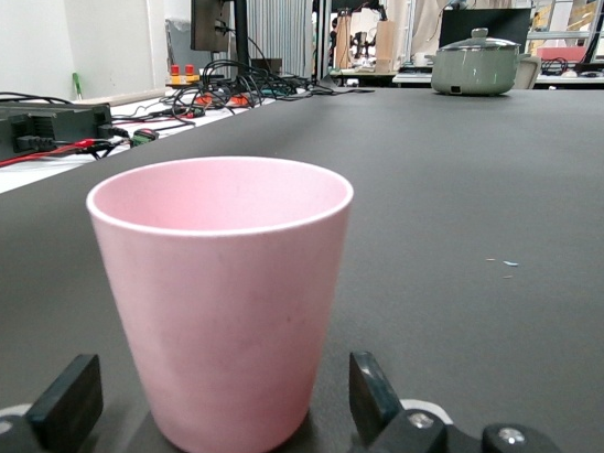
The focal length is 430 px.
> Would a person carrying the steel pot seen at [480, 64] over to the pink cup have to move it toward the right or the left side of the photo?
left
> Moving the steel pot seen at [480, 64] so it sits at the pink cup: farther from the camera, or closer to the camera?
closer
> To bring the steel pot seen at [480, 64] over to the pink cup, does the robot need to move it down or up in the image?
down
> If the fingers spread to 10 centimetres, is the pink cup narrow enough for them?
Yes
